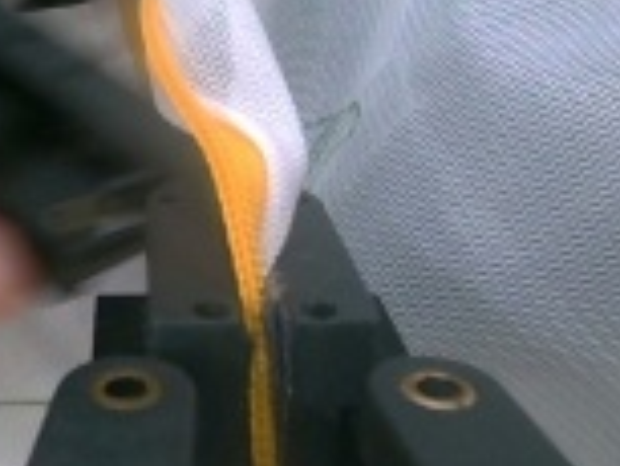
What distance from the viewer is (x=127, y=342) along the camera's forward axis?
0.288 ft

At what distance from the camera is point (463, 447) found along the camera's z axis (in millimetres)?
68

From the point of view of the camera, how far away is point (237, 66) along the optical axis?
10.0 centimetres

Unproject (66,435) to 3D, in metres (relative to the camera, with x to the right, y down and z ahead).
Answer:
(-0.018, 0.015, 0.065)

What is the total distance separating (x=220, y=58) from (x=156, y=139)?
2.2cm

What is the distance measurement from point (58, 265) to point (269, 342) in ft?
0.169

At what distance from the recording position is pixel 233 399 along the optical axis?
81 mm

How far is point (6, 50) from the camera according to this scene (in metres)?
0.120

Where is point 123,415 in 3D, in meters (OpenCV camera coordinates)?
(-0.015, 0.014, 0.067)

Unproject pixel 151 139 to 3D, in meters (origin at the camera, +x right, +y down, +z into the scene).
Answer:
(-0.022, -0.013, 0.118)

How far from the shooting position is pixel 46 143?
12.4 cm

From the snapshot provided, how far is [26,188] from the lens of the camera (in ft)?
0.396

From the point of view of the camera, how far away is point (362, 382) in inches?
3.24

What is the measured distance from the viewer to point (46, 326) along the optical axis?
0.219 metres
